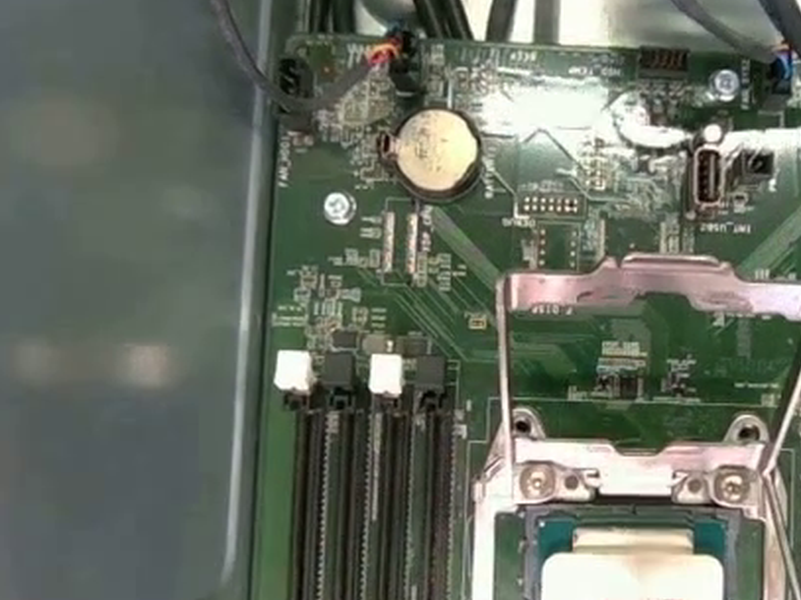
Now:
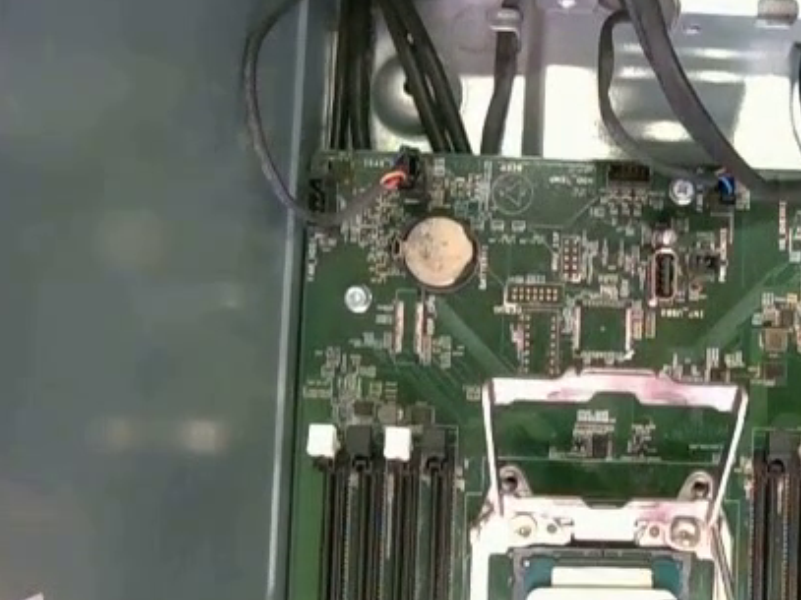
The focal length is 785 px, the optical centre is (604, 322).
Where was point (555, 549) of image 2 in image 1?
[577, 506]
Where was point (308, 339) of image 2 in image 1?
[278, 256]
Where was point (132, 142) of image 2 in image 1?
out of view
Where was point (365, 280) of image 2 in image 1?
[347, 186]
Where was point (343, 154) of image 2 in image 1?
[322, 37]
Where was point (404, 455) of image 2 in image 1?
[394, 389]
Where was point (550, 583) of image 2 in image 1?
[570, 547]
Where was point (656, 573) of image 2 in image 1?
[697, 534]
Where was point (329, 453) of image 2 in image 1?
[303, 387]
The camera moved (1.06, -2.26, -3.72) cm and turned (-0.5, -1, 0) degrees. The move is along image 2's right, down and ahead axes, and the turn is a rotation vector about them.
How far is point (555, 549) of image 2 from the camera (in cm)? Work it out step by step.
Same point in image 1: (577, 506)
Lens distortion: small
Corrected for the turn = (577, 506) rotated by (0.5, 1, 0) degrees = (591, 499)
Parallax in y = 499 - 549 = -50 px
Pixels from centre = 499 - 322 = 177 px
Depth = (focal length · move down - pixels from centre · move ahead) / parallax = (785 · (-2.26) - 177 · (-3.72)) / (-50) = (-1774.1 - (-658.44)) / (-50) = -1115.66 / (-50) = 22.3 cm
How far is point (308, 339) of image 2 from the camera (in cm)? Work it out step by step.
Same point in image 1: (278, 256)
Lens distortion: small
Corrected for the turn = (278, 256) rotated by (0.5, 1, 0) degrees = (294, 250)
Parallax in y = 250 - 339 = -89 px
Pixels from centre = 250 - 322 = -72 px
Depth = (focal length · move down - pixels from centre · move ahead) / parallax = (785 · (-2.26) - (-72) · (-3.72)) / (-89) = (-1774.1 - 267.84) / (-89) = -2041.94 / (-89) = 22.9 cm
